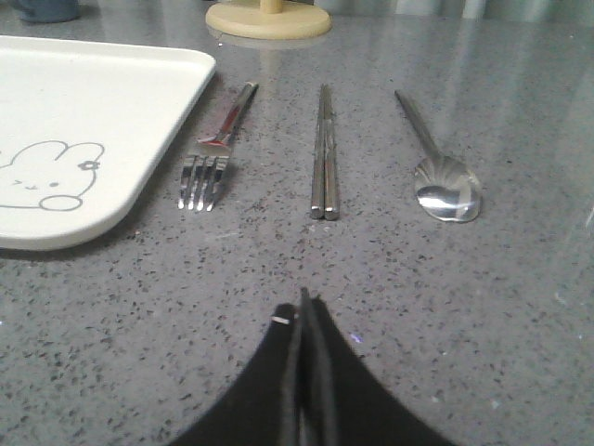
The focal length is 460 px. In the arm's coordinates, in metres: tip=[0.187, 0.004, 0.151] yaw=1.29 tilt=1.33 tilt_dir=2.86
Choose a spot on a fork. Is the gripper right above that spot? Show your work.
Fork: at (207, 160)
Spot straight below the gripper: (306, 438)
Error right in the image ≈ -0.053 m
Error up in the image ≈ 0.151 m
Image right, in the arm's axes = (cos(yaw), sin(yaw)) = (cos(1.29), sin(1.29)) = (0.277, 0.961)
Image up, in the arm's axes = (-sin(yaw), cos(yaw)) = (-0.961, 0.277)
Move = error right × image right + error up × image up = -0.053 × (0.277, 0.961) + 0.151 × (-0.961, 0.277) = (-0.160, -0.009) m
New position = tip + move = (0.187, 0.004) + (-0.160, -0.009) = (0.027, -0.005) m
Length of the move = √((-0.160)² + (-0.009)²) = 0.160 m
Lined up (within 0.02 m)? 0.160 ≥ 0.02, so no
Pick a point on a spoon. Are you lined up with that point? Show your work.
Spoon: at (446, 186)
Spot straight below the gripper: (306, 438)
Error right in the image ≈ 0.084 m
Error up in the image ≈ 0.149 m
Image right, in the arm's axes = (cos(yaw), sin(yaw)) = (cos(1.29), sin(1.29)) = (0.277, 0.961)
Image up, in the arm's axes = (-sin(yaw), cos(yaw)) = (-0.961, 0.277)
Move = error right × image right + error up × image up = 0.084 × (0.277, 0.961) + 0.149 × (-0.961, 0.277) = (-0.120, 0.122) m
New position = tip + move = (0.187, 0.004) + (-0.120, 0.122) = (0.067, 0.126) m
Length of the move = √((-0.120)² + 0.122²) = 0.171 m
Lined up (within 0.02 m)? 0.171 ≥ 0.02, so no
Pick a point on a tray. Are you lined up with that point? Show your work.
Tray: at (94, 111)
Spot straight below the gripper: (306, 438)
Error right in the image ≈ -0.144 m
Error up in the image ≈ 0.227 m
Image right, in the arm's axes = (cos(yaw), sin(yaw)) = (cos(1.29), sin(1.29)) = (0.277, 0.961)
Image up, in the arm's axes = (-sin(yaw), cos(yaw)) = (-0.961, 0.277)
Move = error right × image right + error up × image up = -0.144 × (0.277, 0.961) + 0.227 × (-0.961, 0.277) = (-0.258, -0.076) m
New position = tip + move = (0.187, 0.004) + (-0.258, -0.076) = (-0.071, -0.072) m
Length of the move = √((-0.258)² + (-0.076)²) = 0.269 m
Lined up (within 0.02 m)? 0.269 ≥ 0.02, so no
